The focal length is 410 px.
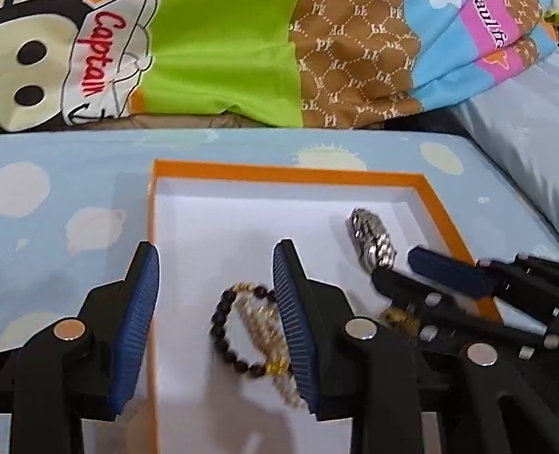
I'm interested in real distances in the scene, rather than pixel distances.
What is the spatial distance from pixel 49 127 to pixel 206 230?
15.7cm

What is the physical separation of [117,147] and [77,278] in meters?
0.12

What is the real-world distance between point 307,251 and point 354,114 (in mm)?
191

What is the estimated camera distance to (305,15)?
1.191ft

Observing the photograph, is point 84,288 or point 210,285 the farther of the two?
point 210,285

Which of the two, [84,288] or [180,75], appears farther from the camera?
[180,75]

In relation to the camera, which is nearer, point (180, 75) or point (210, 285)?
point (210, 285)

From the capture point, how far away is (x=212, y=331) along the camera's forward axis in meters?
0.21

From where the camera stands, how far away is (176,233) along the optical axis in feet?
0.82

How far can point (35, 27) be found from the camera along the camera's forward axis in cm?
24.4

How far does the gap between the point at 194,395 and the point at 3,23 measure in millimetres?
283

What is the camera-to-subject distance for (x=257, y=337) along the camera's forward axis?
0.21 m

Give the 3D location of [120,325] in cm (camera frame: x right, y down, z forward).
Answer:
(-3.3, 2.3, 8.3)

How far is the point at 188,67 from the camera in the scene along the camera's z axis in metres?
0.33

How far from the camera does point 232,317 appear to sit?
8.80 inches

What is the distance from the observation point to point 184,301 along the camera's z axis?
0.22m

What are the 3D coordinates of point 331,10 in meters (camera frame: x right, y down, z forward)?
(0.059, -0.214, 0.372)
